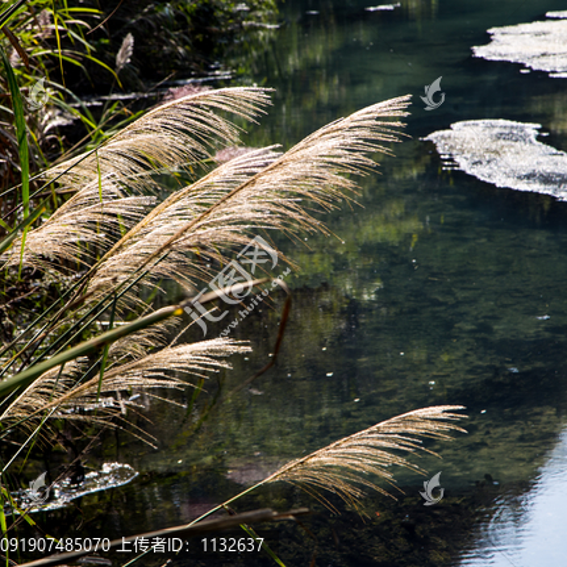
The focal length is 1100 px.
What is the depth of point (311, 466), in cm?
125.2
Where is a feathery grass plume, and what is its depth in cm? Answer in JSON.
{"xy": [253, 197], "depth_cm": 122.8}
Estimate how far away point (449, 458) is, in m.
1.838
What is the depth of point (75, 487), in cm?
181.8
